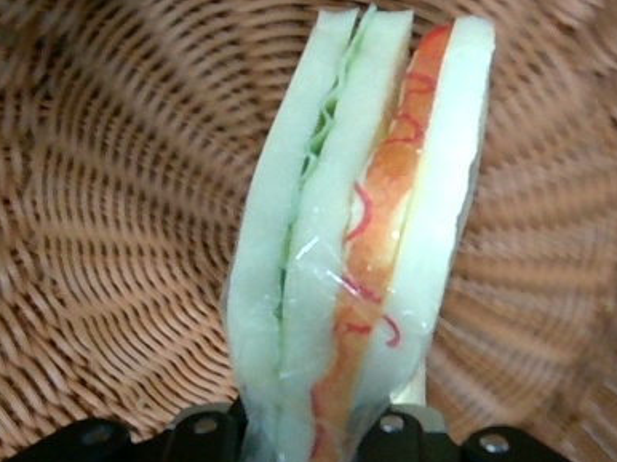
**Question:** what is distance of the point at (155,128) to the camera
I need it in millimeters.
**Answer:** 223 mm

**Question:** Find the depth of the point at (125,386). I need it in millimeters.
**Answer:** 262 mm

**Question:** Report the point-to-point distance between the point at (528,272) and the point at (155,128). I need it in millimeters.
**Answer:** 141 mm

**Question:** Along the optical axis, what's the offset from the point at (43,459) to the point at (358,317) in millimeters?
**Answer:** 23 mm

**Question:** what is distance of the point at (195,309) to the camera
I need it in millimeters.
**Answer:** 243 mm

**Question:** How far from the camera would you say the point at (528,272) is in millimeters?
**Answer:** 213 mm

